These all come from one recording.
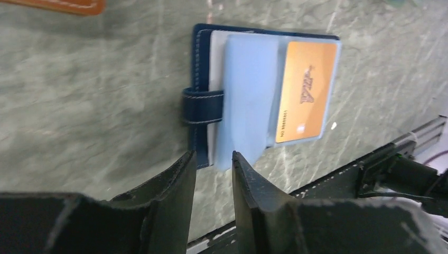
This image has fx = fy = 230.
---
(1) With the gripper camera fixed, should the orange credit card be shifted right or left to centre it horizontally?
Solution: left
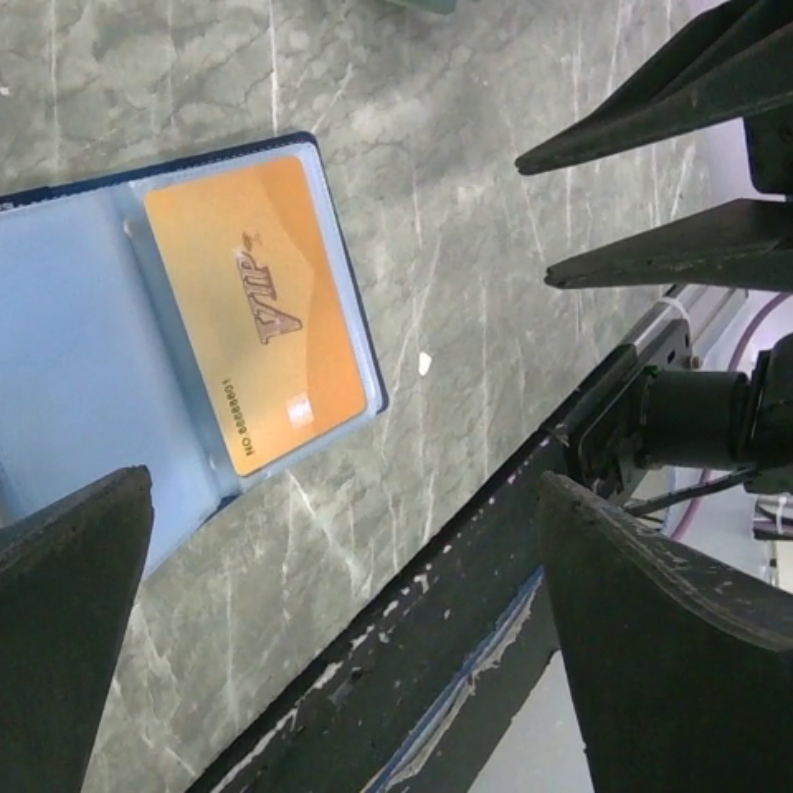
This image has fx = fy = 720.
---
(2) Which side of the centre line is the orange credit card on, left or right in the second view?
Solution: left
